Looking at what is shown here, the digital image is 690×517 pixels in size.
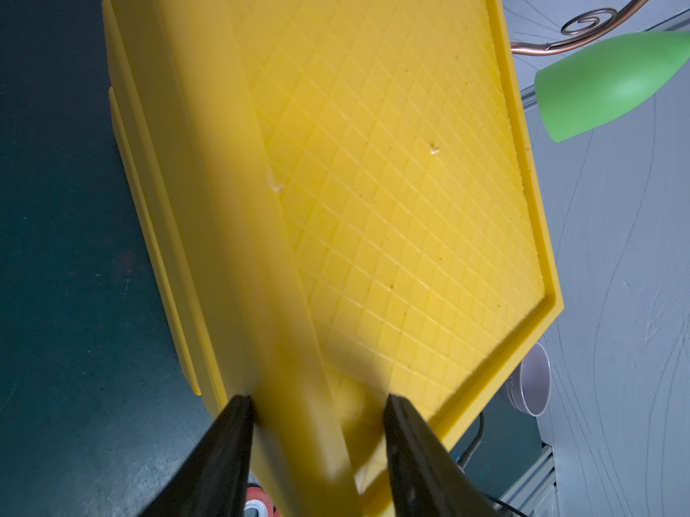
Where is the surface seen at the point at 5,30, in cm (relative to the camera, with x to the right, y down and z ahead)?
(-24.6, -15.5, 18.4)

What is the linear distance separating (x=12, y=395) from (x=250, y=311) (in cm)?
24.5

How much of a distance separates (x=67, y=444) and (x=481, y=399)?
0.908 ft

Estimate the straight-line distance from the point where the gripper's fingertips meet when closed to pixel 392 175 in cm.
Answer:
8.2

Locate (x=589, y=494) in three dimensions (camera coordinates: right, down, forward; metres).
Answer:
(0.495, 0.451, 0.648)

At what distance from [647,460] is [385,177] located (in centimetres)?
79.6

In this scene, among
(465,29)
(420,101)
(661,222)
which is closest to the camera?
(420,101)

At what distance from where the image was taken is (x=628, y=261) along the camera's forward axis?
57.1cm

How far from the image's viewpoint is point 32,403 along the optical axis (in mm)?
186

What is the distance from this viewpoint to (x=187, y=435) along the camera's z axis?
245 mm

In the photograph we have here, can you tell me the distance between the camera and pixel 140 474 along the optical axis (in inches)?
8.77

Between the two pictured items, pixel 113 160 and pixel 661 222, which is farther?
pixel 661 222

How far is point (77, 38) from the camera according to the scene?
0.687 ft

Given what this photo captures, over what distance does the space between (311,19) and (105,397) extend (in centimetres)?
27.4

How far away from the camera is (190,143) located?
65mm

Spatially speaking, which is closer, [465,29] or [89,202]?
[465,29]

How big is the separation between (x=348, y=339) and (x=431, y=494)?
4.2 cm

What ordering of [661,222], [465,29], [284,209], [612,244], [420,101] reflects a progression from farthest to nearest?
1. [612,244]
2. [661,222]
3. [465,29]
4. [420,101]
5. [284,209]

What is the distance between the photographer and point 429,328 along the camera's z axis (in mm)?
117

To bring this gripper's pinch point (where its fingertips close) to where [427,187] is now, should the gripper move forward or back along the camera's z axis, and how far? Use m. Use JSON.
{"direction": "forward", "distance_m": 0.023}

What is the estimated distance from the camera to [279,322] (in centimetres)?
6.9

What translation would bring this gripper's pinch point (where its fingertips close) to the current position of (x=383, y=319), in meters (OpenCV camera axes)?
(0.021, -0.028, 0.007)

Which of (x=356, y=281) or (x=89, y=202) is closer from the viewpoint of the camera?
(x=356, y=281)

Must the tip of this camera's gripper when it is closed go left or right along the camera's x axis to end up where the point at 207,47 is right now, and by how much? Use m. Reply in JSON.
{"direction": "left", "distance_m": 0.023}

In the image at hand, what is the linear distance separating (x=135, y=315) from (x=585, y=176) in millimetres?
771

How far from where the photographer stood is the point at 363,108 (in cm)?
10.1

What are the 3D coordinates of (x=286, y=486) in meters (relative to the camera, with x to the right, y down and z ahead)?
(-0.017, 0.059, 0.080)
